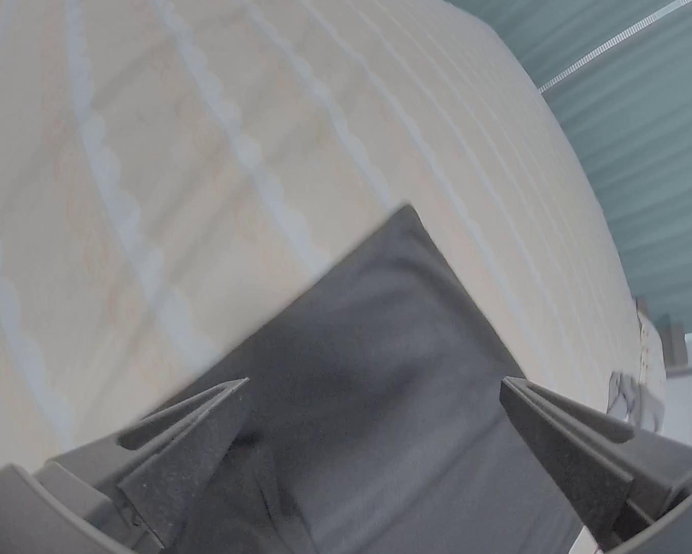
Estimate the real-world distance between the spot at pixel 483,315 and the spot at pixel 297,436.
approximately 16.5 cm
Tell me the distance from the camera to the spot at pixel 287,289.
approximately 14.1 cm
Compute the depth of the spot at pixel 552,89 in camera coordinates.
approximately 85.1 cm
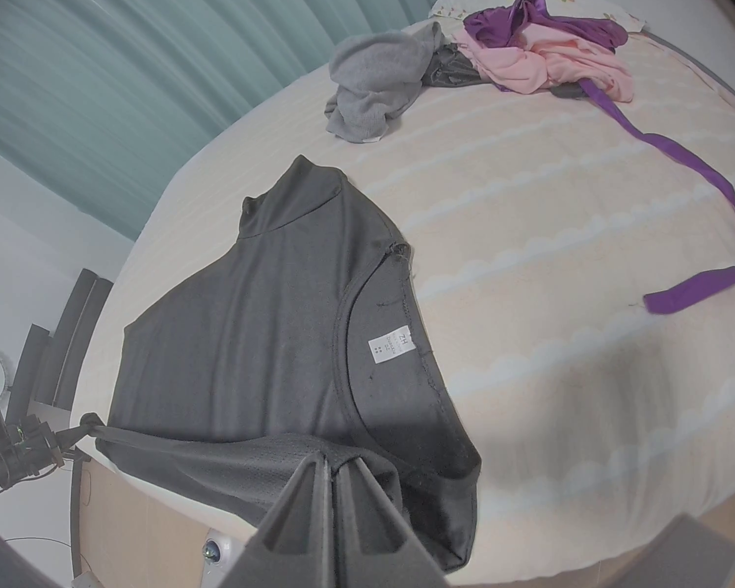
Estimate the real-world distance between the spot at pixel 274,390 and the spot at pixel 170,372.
approximately 21.0 cm
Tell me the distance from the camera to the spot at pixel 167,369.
approximately 28.6 cm
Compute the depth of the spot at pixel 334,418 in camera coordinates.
approximately 17.3 cm
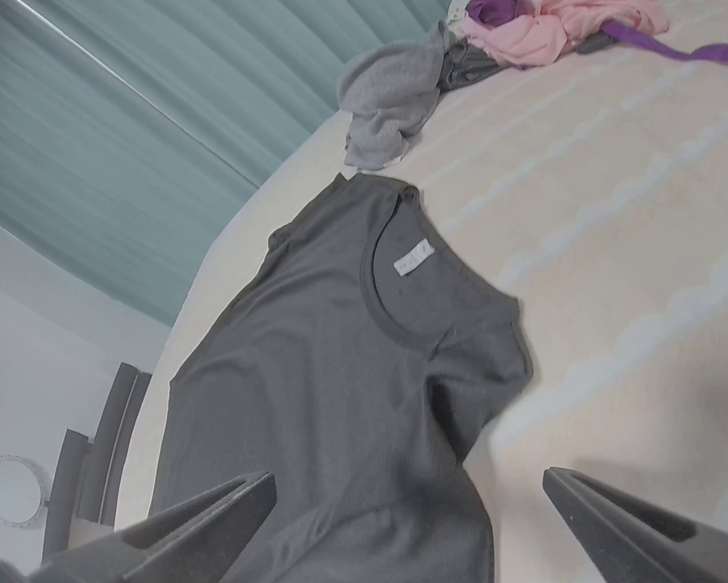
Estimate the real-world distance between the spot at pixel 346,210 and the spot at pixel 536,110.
approximately 23.2 cm
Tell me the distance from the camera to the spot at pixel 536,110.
approximately 23.2 cm
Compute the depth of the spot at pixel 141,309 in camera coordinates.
approximately 226.6 cm
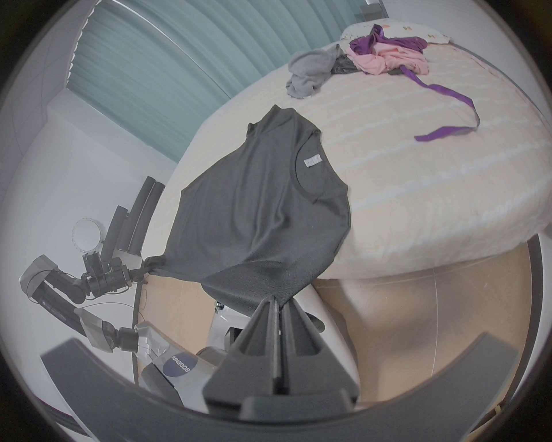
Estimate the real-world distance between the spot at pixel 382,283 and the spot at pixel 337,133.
approximately 50.7 cm
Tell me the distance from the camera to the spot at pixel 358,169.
approximately 21.5 cm
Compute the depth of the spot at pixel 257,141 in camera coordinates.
approximately 41.3 cm
